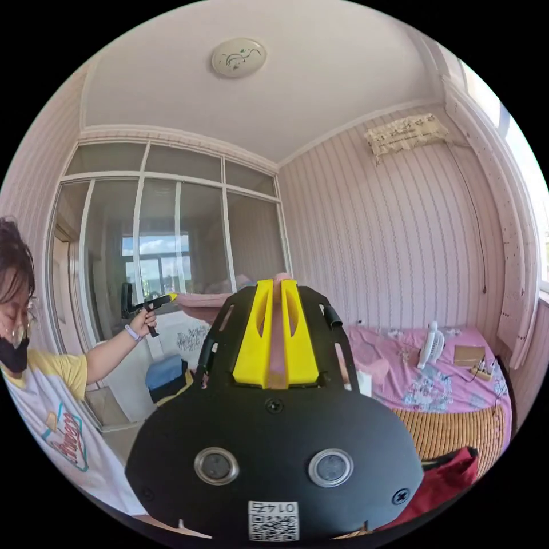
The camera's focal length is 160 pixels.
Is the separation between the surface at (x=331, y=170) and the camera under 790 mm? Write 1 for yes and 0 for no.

0

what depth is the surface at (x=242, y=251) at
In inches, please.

Approximately 84.2 in.

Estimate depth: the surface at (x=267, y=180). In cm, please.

Approximately 252.1 cm.

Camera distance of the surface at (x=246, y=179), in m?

Approximately 2.209 m.

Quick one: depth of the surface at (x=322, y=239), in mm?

Approximately 2168 mm.

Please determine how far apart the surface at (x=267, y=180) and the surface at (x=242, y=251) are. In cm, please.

Approximately 145.9 cm.

